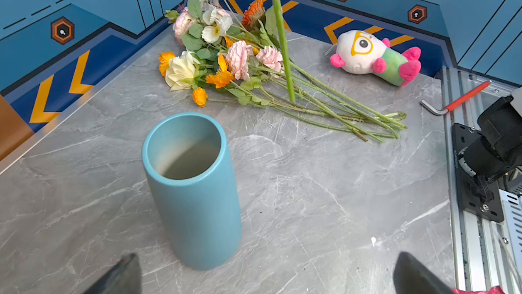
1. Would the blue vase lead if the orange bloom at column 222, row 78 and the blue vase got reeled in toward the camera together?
yes
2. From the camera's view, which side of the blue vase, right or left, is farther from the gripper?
left
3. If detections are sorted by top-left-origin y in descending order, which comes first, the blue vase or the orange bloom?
the blue vase
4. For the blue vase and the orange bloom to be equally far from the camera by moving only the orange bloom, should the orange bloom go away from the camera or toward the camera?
toward the camera
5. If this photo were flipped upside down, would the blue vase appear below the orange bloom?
no
